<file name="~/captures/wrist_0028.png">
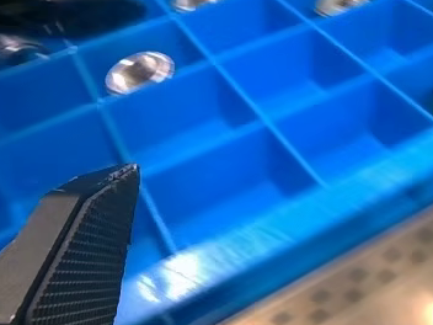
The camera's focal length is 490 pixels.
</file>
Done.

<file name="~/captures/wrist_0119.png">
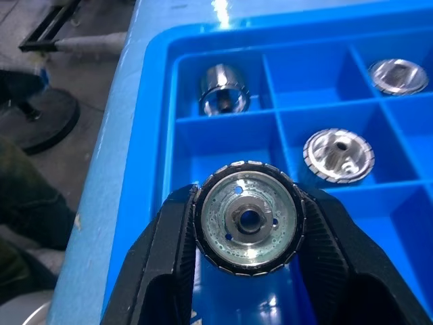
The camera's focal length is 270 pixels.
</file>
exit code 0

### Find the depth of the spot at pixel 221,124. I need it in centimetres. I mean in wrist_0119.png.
Its depth is about 14.6 cm.

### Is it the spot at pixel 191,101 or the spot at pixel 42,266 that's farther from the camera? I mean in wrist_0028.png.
That would be the spot at pixel 191,101.

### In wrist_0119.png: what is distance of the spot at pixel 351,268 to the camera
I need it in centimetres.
6.0 cm from the camera.

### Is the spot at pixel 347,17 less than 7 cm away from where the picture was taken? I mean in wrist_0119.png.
No

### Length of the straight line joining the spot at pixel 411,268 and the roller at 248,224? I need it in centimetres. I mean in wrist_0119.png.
The distance is about 9.8 cm.

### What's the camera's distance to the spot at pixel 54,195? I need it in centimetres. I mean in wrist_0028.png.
About 8.3 cm from the camera.

